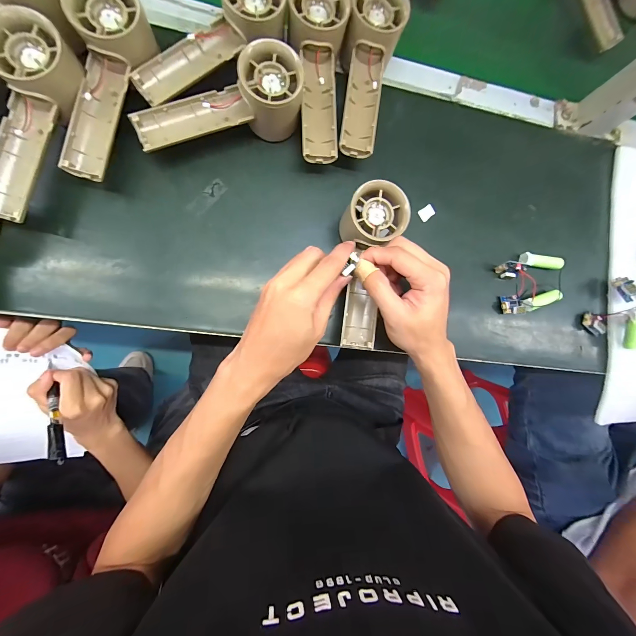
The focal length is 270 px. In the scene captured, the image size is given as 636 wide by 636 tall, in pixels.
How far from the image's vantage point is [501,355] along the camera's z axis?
0.33 metres

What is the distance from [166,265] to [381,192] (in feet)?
0.74

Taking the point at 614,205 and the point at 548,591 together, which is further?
the point at 614,205

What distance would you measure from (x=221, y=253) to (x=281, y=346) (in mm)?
133

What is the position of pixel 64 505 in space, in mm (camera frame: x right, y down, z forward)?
(-519, 383, 561)

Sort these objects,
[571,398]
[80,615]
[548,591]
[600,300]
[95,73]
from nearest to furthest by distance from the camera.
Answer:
[80,615]
[548,591]
[95,73]
[600,300]
[571,398]

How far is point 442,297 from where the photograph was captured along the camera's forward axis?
23.3 cm

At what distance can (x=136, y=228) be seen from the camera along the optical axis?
273mm

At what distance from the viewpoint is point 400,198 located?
0.26m

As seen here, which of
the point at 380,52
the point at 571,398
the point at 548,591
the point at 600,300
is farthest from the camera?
the point at 571,398

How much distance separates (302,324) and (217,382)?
98mm

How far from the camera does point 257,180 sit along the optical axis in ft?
0.96

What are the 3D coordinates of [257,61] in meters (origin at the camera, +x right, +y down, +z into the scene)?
(-0.054, -0.230, 0.246)

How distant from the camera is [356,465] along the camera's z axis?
334mm

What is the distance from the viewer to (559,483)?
487 millimetres

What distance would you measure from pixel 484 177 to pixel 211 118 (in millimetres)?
323

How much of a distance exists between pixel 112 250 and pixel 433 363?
333mm

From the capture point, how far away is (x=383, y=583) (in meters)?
0.22

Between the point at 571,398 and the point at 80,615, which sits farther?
the point at 571,398

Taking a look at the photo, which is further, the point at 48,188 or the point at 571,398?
the point at 571,398

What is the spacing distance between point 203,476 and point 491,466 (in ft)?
0.98

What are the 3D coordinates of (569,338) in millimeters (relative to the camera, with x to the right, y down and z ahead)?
(320, 26, 349)

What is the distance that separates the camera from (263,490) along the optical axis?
0.971 ft
